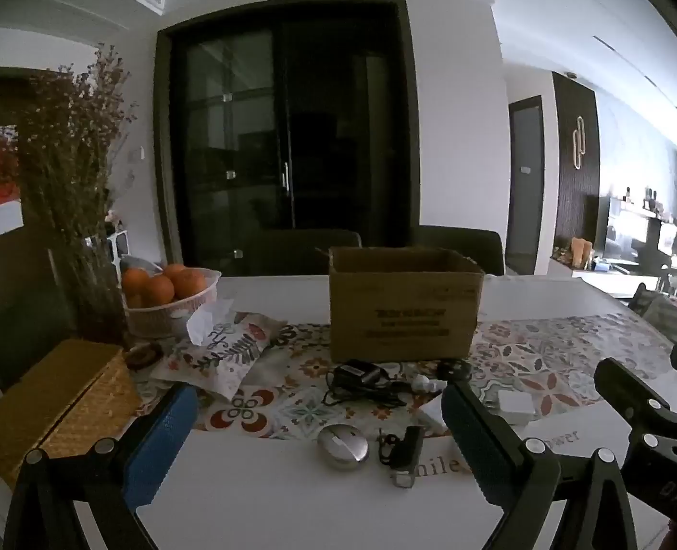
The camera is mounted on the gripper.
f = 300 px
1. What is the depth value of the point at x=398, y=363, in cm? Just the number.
45.0
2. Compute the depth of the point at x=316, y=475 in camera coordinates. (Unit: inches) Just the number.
10.2
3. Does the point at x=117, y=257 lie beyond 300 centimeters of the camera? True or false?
False
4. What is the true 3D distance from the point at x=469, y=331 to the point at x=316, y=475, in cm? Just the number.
31.3
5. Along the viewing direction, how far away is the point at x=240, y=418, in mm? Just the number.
337
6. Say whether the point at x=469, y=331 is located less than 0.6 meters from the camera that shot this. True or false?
True
